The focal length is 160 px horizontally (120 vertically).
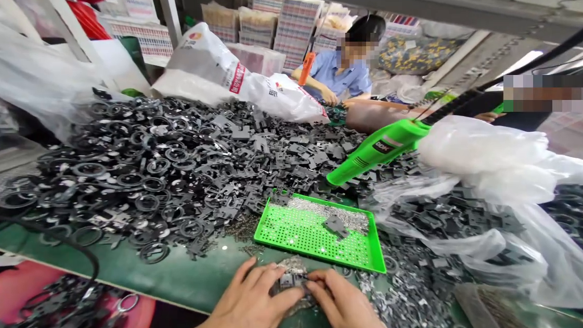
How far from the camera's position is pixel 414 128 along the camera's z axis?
0.176 meters

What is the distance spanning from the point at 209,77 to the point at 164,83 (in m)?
0.130

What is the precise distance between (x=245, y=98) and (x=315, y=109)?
29.8 centimetres

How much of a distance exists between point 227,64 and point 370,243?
2.470ft

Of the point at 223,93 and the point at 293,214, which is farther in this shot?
the point at 223,93

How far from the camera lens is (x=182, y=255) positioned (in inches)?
10.86

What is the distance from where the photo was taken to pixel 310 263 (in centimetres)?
32.4

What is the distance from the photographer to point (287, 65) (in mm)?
3875

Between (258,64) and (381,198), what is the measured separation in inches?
85.13

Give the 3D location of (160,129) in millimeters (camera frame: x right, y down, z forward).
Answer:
(-256, -89, 290)

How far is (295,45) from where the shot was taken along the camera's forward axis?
130.99 inches

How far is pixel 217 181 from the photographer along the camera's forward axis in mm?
329

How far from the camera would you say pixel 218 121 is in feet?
1.345

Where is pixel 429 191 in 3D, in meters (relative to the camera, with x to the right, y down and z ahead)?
(0.305, 0.082, 0.415)

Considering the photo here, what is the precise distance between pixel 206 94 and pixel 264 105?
0.612 feet

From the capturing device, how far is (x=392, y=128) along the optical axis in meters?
0.188

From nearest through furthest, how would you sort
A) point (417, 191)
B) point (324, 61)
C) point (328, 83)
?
point (417, 191) → point (324, 61) → point (328, 83)

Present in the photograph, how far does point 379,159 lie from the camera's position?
0.216 m

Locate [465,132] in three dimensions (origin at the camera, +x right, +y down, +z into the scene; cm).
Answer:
(41.3, -10.0, 44.7)

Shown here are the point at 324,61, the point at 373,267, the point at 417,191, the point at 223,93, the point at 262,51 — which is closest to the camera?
the point at 373,267

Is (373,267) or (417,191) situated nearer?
(373,267)

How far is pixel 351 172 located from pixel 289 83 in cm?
71.7
